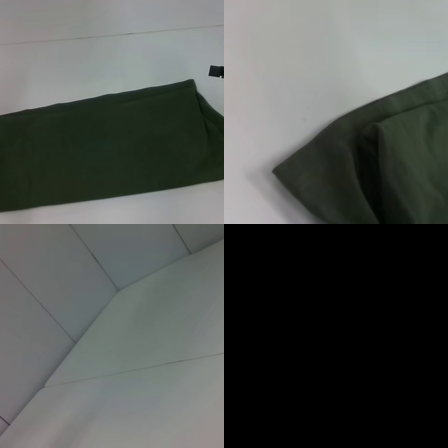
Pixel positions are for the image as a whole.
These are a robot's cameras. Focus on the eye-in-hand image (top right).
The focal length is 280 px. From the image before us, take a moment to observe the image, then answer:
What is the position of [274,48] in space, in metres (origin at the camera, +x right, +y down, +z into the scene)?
(-0.053, -0.055, 0.250)

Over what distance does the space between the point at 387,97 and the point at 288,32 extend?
0.111 metres

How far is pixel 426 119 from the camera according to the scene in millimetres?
264

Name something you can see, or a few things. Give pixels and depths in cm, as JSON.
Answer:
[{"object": "shirt", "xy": [414, 158], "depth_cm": 22.5}]

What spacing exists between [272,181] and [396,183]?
8.6cm

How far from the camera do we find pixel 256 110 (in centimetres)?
21.4

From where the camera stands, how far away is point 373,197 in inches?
8.31

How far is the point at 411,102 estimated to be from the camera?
11.02 inches

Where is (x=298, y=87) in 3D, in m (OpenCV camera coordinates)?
(-0.031, -0.020, 0.240)

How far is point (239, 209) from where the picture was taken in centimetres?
17.7

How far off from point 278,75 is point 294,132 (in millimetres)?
52

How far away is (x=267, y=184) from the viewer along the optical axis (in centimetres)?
19.1

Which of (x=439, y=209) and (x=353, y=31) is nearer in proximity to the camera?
(x=439, y=209)

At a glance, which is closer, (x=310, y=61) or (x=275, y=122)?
(x=275, y=122)

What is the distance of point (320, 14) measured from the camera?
29.7 cm

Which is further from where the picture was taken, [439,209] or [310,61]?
[310,61]

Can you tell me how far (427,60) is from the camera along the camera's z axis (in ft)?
1.105

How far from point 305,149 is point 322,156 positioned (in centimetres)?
1.4
